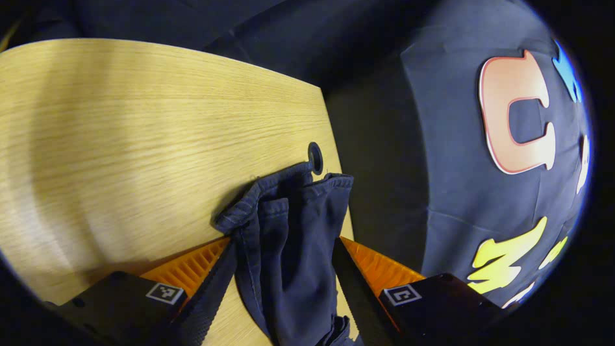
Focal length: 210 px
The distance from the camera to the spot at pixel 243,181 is 17.1 centimeters.
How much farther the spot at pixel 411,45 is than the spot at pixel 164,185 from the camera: 18.6 centimeters.
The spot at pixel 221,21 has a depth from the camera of 31.6 centimeters.
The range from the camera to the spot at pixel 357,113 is 39.6 centimeters.
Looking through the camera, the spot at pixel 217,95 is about 15.4 centimeters away.
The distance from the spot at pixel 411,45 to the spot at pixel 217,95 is 36.9 centimeters.
